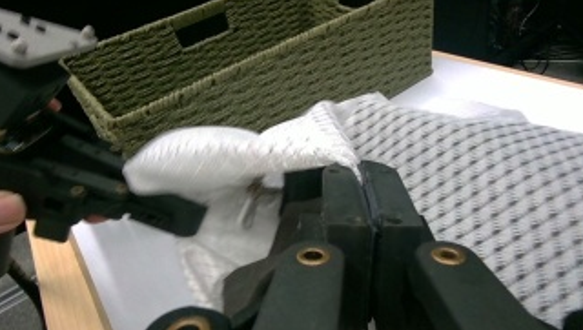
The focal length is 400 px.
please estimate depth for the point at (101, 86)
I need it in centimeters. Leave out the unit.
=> 53.4
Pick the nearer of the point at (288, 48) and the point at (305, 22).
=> point at (288, 48)
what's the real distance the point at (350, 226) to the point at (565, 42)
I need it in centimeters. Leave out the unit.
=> 218.5
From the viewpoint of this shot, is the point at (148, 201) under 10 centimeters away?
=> No
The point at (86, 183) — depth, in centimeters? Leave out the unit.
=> 21.4
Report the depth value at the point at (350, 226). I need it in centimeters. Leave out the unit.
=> 7.9
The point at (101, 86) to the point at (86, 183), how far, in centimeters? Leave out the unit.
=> 36.6
